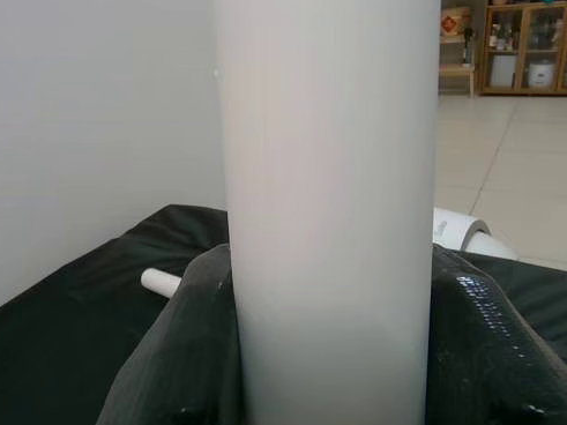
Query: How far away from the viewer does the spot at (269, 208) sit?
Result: Somewhere near 6.2 centimetres.
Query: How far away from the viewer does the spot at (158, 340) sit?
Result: Somewhere near 6.3 centimetres.
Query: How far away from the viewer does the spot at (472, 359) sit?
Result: Somewhere near 6.1 centimetres.
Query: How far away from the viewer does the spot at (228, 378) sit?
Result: Somewhere near 6.3 centimetres.
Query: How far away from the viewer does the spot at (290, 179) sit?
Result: Somewhere near 6.1 centimetres.
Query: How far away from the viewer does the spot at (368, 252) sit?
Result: Somewhere near 6.1 centimetres.
